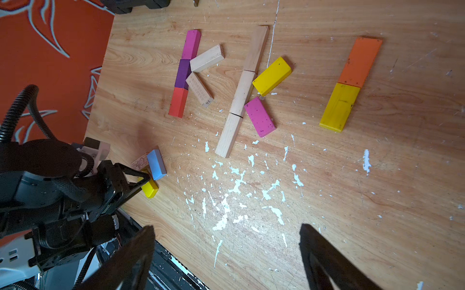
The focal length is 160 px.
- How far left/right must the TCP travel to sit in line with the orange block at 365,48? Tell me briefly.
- About 18.3 cm right, I think.
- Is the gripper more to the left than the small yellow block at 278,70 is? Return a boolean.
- True
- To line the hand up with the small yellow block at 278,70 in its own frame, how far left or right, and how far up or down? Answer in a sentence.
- Move 8.1 cm right and 6.5 cm up.
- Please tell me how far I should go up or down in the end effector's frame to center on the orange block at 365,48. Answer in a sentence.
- Move the gripper 9.4 cm up.
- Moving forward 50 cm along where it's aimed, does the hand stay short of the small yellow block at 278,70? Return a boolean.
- False
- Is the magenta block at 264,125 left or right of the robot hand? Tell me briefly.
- right
